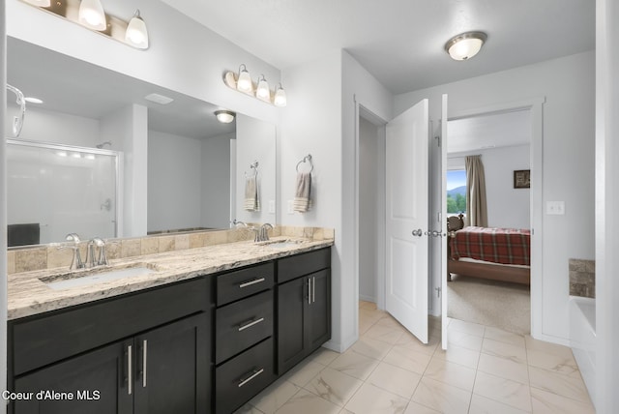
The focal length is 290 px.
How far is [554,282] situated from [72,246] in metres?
3.39

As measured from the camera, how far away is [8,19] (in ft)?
3.98

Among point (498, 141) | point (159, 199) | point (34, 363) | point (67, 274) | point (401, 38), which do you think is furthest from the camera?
point (498, 141)

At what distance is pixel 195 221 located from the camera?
201 centimetres

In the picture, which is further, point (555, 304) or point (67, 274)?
point (555, 304)

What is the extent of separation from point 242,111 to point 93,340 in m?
1.78

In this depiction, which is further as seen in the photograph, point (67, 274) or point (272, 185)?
point (272, 185)

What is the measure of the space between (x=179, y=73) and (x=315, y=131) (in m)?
1.08

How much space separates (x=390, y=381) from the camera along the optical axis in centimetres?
190

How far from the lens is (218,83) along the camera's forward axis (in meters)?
2.09

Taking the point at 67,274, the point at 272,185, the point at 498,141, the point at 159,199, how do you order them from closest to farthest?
the point at 67,274, the point at 159,199, the point at 272,185, the point at 498,141

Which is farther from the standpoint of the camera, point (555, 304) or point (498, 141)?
point (498, 141)

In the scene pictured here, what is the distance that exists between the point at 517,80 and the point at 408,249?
71.4 inches

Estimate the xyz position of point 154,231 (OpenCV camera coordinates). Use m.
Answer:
(-0.96, 0.15, 1.77)

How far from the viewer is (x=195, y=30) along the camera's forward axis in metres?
1.93

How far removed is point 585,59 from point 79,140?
11.8 feet

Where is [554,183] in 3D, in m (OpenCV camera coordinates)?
(2.06, -0.20, 2.42)

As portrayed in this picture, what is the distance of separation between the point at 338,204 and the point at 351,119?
0.74 metres

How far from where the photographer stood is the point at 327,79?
2.34 meters

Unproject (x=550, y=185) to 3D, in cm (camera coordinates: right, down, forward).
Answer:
(204, -18, 243)

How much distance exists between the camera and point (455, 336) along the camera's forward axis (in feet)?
8.41

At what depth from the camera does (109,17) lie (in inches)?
59.2

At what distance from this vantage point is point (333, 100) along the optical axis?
231 cm
